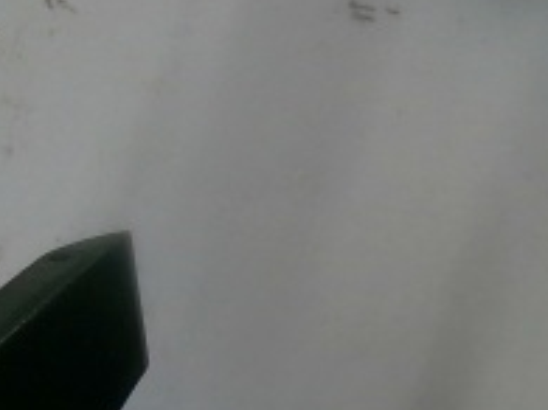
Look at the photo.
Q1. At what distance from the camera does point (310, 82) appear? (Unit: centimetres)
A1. 18.9 centimetres

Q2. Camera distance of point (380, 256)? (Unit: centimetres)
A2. 17.9 centimetres

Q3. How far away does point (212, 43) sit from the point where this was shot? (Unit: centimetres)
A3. 19.5 centimetres

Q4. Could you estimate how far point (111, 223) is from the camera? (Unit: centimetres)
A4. 19.4 centimetres

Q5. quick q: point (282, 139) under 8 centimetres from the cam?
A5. nope

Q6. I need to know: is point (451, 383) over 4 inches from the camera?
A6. yep

